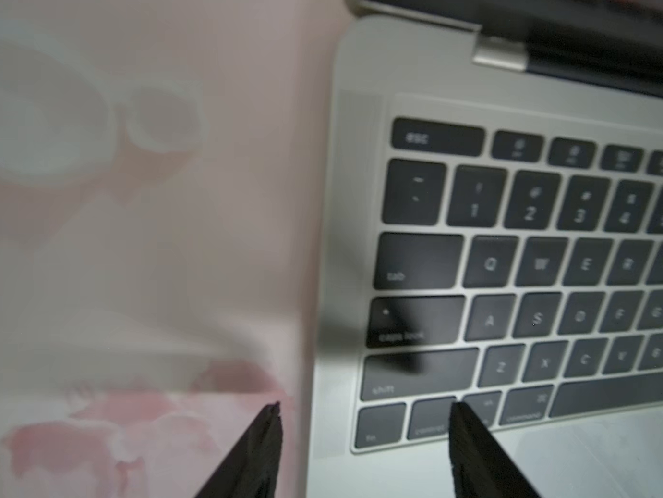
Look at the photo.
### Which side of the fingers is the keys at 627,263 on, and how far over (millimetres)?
right: 88 millimetres

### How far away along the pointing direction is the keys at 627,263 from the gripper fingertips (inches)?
1.2 inches

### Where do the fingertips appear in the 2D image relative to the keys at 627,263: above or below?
below

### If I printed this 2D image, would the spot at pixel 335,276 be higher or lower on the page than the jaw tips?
higher

